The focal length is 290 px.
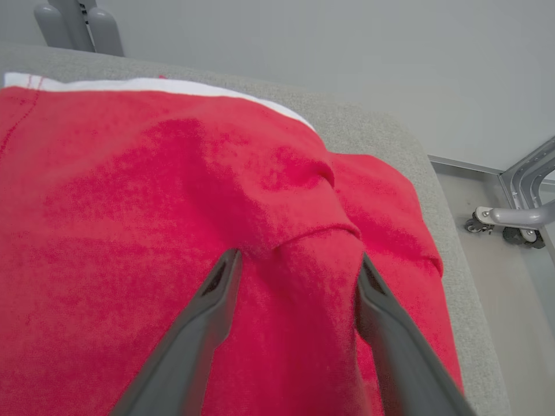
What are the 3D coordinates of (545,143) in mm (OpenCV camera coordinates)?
(611, -149, 617)

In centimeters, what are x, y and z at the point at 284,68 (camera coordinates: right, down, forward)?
(1.2, -24.3, 51.4)

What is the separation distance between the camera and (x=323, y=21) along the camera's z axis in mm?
450

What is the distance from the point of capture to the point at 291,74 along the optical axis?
0.524 meters

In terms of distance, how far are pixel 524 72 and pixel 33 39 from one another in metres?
0.826

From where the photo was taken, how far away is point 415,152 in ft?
0.884

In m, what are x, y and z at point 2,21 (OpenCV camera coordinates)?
(-0.418, -0.284, 0.443)

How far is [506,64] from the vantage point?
0.481 meters

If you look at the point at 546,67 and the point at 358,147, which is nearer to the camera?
the point at 358,147

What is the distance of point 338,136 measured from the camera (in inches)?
10.11

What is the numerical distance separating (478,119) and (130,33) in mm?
662

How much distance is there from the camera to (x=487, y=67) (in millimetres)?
488

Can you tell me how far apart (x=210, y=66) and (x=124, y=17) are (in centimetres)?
13.8

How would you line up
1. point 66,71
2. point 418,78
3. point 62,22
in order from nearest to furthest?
point 66,71 → point 62,22 → point 418,78

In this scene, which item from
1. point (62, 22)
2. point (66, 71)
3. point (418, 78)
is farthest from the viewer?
point (418, 78)

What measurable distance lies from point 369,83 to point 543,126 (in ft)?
1.326

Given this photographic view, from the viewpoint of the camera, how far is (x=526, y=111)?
55.2cm

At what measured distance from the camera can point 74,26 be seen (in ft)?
1.435

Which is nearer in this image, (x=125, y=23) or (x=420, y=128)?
(x=125, y=23)

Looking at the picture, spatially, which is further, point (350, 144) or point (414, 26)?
point (414, 26)

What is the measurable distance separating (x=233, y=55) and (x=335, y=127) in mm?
327

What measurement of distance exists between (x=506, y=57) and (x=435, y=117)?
0.145 meters

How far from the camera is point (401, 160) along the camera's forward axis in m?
0.257
